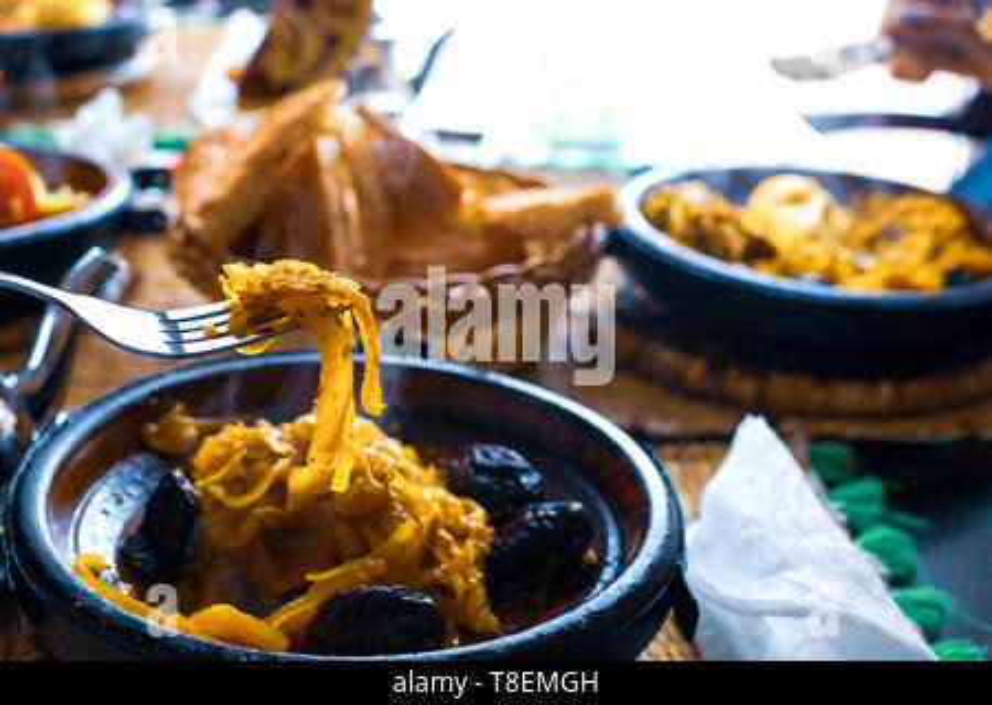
From where this photo was taken, how far away is the dried prune seen at (378, 622)?
A) 0.659 m
B) 0.427 m
B) 0.427 m
Range to the paper tissue seen at (785, 567)?
A) 0.250 m
B) 0.173 m
C) 0.525 m
D) 0.363 m
C) 0.525 m
What distance separates the crusty bread seen at (245, 166) from the camera?
A) 0.194 m
B) 1.291 m
C) 0.365 m
D) 0.687 m
D) 0.687 m
